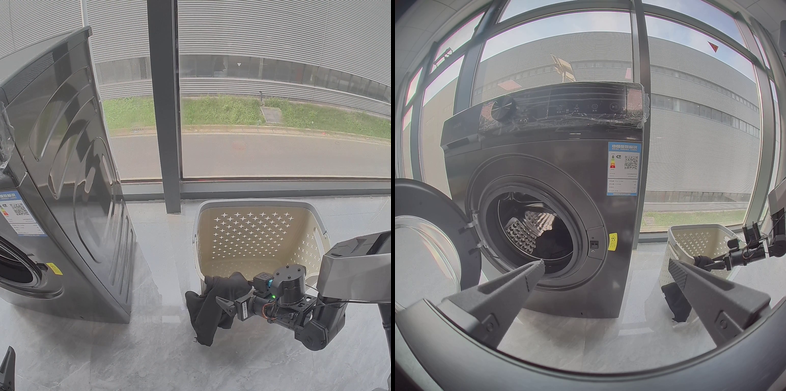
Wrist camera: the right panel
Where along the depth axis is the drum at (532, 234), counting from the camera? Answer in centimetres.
55.4 centimetres.
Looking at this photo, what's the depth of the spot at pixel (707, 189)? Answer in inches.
Looks like 34.0 inches.
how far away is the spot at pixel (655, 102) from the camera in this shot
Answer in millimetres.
The depth is 721 millimetres.
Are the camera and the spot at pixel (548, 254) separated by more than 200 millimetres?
Yes.
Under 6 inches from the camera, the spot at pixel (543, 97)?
No.
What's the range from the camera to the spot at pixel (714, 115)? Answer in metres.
It's about 0.674 metres away.
